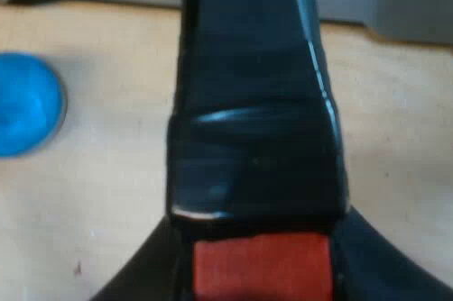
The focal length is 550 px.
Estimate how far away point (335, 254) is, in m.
0.08
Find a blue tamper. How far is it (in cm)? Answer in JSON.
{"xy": [4, 104], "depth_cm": 22.2}
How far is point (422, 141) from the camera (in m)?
0.24
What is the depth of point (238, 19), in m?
0.09
